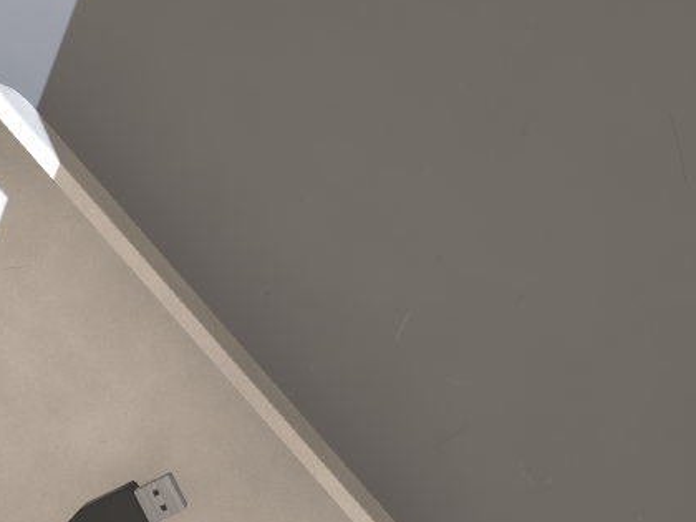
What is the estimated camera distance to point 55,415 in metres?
0.254

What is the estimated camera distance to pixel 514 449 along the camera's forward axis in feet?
0.837

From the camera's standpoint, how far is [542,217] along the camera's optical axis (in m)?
0.253

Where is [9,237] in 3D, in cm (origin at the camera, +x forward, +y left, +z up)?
(25.2, 10.5, 0.7)

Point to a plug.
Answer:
(125, 516)

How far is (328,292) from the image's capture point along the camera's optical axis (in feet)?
0.834

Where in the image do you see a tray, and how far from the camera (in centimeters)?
(37, 410), 25.4 centimeters

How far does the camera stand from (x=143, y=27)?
0.829 feet

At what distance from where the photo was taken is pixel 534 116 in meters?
0.252

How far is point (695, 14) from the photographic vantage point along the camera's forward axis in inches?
9.85

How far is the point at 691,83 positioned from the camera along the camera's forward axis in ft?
0.823
